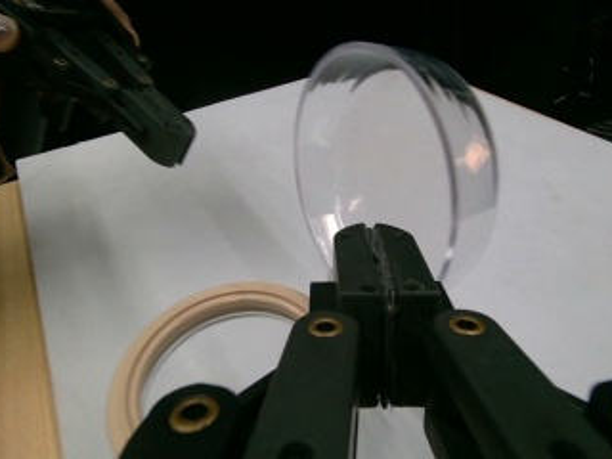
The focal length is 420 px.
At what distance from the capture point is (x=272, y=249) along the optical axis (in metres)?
0.319

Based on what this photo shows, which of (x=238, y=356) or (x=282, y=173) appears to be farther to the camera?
(x=282, y=173)

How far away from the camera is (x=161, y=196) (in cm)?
38.1

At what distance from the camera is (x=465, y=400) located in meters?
0.056

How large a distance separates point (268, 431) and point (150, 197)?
360 mm

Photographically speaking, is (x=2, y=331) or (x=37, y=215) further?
(x=37, y=215)

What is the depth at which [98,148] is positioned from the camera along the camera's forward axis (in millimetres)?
456

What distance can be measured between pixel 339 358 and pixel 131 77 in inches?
8.69

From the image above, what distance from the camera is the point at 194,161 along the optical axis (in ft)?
1.389

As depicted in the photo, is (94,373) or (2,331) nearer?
(94,373)

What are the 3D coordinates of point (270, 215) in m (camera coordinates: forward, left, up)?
(0.351, 0.029, 0.012)

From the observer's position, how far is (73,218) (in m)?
0.364

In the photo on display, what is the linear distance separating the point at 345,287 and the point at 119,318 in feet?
0.799

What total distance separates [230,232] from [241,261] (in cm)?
3.5

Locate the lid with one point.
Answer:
[389, 144]

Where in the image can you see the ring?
[207, 335]

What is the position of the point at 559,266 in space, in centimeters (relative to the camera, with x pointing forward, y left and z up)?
(27.9, -17.8, -2.6)

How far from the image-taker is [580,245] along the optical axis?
0.293 m

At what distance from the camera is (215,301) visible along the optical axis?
164mm
